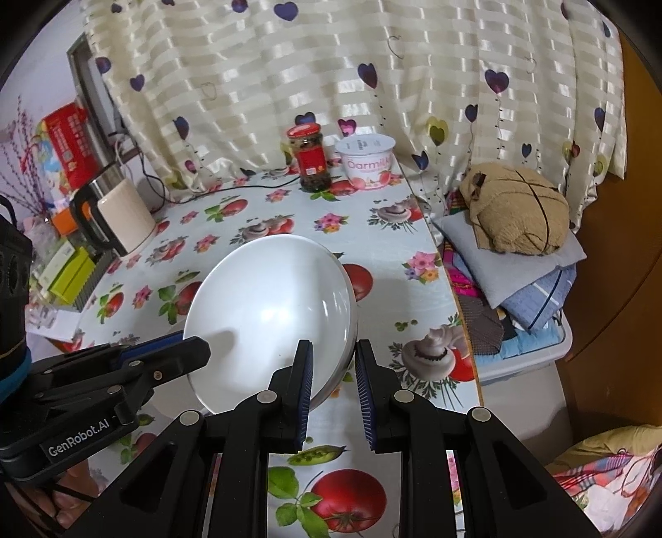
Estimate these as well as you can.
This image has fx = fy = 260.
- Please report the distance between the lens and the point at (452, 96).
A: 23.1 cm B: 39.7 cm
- B
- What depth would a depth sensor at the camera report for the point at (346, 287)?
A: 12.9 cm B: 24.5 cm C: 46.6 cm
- A
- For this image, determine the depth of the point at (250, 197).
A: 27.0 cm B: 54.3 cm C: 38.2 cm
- B
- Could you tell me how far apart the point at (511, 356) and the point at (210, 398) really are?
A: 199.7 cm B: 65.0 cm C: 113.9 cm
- B
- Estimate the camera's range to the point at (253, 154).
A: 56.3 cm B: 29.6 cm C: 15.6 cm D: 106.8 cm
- A
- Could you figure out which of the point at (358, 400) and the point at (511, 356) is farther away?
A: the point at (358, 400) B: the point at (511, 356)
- B
